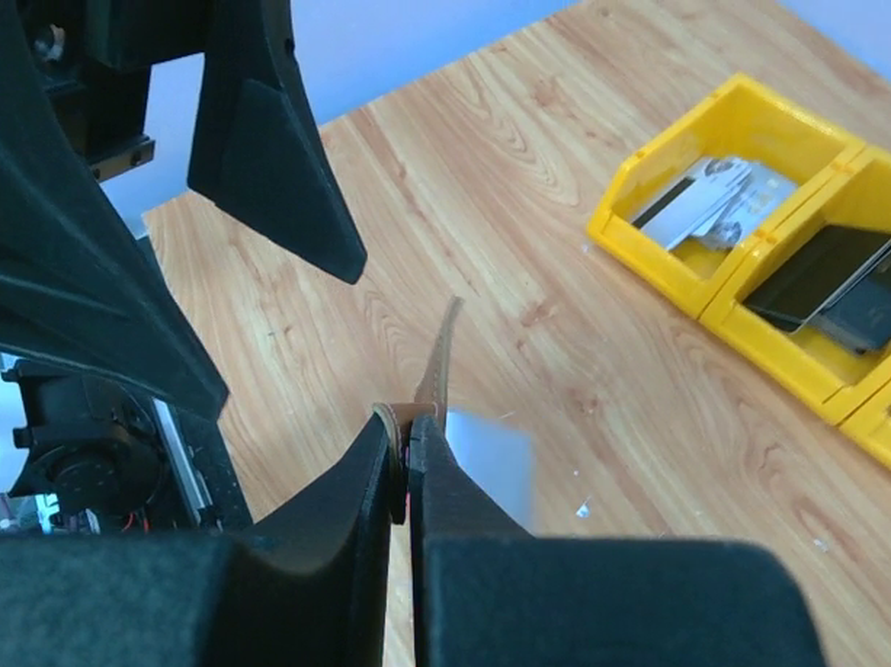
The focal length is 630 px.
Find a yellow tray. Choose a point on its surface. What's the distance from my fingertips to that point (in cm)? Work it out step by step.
Where the fingertips would meet: at (406, 427), depth ≈ 14.9 cm
Yellow tray: at (747, 124), depth ≈ 53.2 cm
Ahead = object depth - fingertip depth = 53.2 - 14.9 = 38.3 cm
Right of the fingertips ≈ 27.7 cm
Down from the fingertips ≈ -20.9 cm
Total distance = √(ahead² + right² + down²) = √(38.3² + 27.7² + (-20.9)²) = 51.7 cm
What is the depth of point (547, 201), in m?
0.59
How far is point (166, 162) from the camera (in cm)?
64.5
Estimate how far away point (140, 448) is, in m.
0.45
